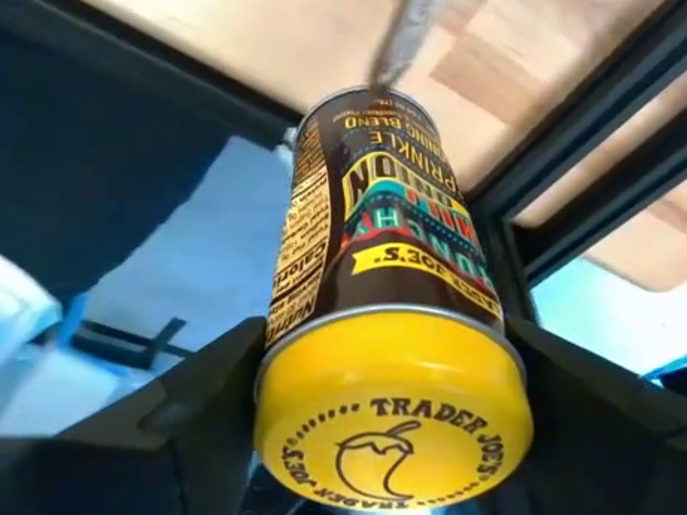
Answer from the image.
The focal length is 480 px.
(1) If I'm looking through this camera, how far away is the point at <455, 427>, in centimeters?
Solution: 7.5 cm
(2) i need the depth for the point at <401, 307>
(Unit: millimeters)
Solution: 75 mm
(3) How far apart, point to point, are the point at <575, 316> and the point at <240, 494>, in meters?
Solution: 0.343 m
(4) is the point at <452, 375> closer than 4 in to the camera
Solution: Yep
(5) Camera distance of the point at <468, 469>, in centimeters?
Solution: 8.0 cm
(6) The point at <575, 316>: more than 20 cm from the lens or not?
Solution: Yep
